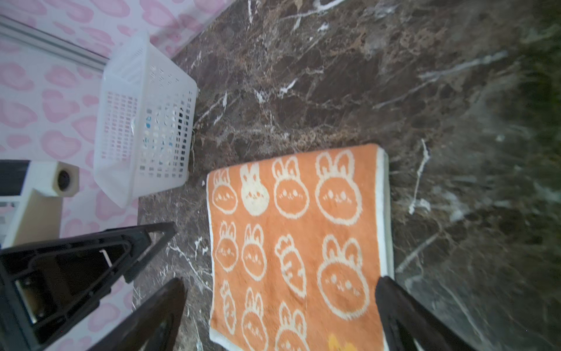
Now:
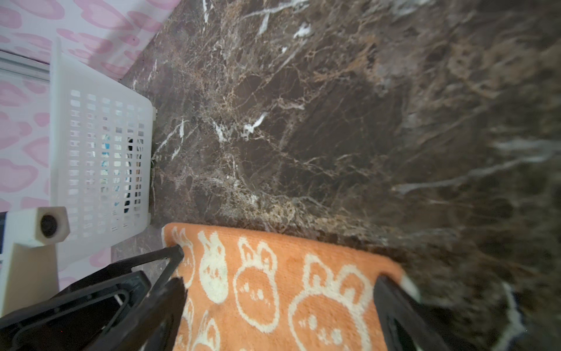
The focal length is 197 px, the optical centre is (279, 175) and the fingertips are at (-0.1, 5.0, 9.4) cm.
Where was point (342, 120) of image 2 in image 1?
[346, 76]
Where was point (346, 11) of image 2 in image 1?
[350, 16]
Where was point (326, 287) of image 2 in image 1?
[330, 171]
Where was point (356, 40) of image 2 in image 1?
[355, 31]
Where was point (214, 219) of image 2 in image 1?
[252, 158]
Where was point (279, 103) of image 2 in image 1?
[307, 71]
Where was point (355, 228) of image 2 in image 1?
[352, 134]
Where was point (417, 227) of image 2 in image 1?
[384, 124]
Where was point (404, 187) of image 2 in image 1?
[379, 105]
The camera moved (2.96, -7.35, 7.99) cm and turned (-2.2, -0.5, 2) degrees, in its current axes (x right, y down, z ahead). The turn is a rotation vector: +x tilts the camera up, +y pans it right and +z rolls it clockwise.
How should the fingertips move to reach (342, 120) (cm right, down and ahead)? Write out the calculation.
Same point in image 1: (346, 76)
Lens distortion: small, but non-square pixels can throw off triangulation
Depth: about 11.2 cm
Right of the camera: about 3.6 cm
Down from the camera: about -2.9 cm
Offset = (right, down, depth) - fingertips = (3.6, -2.9, 11.2) - (-0.1, 5.0, 9.4) = (3.7, -7.9, 1.8) cm
Between the fingers? no
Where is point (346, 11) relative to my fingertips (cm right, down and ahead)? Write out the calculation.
Same point in image 1: (350, 16)
Lens distortion: small, but non-square pixels can throw off triangulation
Depth: about 11.1 cm
Right of the camera: about 3.8 cm
Down from the camera: about -8.7 cm
Offset = (right, down, depth) - fingertips = (3.8, -8.7, 11.1) - (-0.1, 5.0, 9.4) = (3.9, -13.7, 1.7) cm
Between the fingers? no
